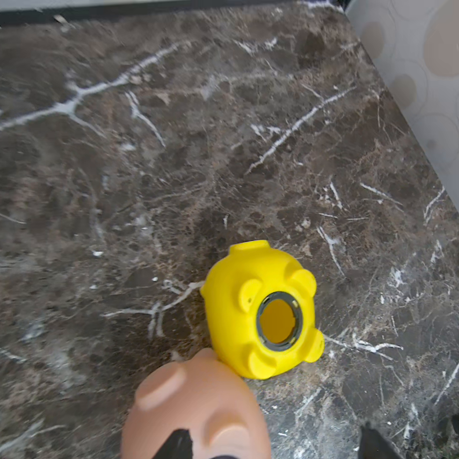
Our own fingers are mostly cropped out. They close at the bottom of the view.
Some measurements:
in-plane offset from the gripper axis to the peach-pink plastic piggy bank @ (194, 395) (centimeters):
left by 5.5, down by 7.8
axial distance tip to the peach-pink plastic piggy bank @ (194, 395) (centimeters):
9.1
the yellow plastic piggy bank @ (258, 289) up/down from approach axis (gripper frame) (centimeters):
down by 3.1
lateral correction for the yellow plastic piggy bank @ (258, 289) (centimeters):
left by 1.2
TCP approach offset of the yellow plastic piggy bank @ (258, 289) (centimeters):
14.6
